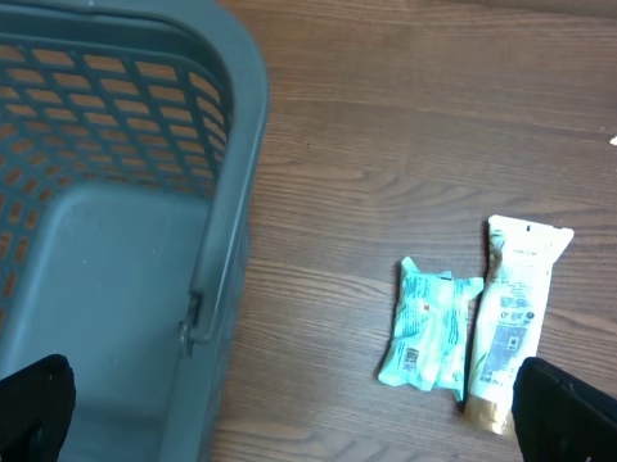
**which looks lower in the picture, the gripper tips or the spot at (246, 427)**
the spot at (246, 427)

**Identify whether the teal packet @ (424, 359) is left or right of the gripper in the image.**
right

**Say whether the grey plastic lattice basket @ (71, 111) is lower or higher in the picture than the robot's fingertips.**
higher

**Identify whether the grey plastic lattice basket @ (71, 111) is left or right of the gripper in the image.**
left

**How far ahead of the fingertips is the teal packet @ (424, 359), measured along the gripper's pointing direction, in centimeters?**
23.3

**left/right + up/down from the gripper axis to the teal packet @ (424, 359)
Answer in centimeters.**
13.0 right / 21.2 down

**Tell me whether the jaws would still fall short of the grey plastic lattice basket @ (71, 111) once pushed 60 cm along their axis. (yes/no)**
no

